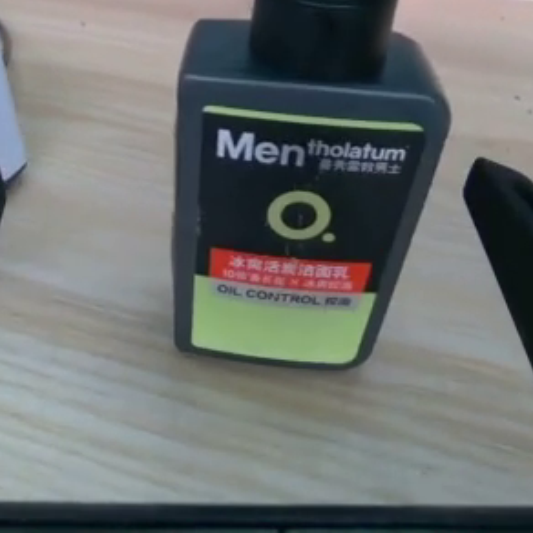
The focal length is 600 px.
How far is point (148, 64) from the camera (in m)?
0.359
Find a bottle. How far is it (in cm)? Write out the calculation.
Location: (313, 106)
Edge pixels: (179, 88), (440, 151)
Span in the image = sqrt((440 - 179)^2 + (151 - 88)^2) = 268 px
Real span ≈ 6.7 cm
Depth = focal length * real span / span in the image = 600 * 6.7 / 268 = 15.0 cm
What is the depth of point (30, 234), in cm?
25.7
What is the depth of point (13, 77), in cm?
35.0
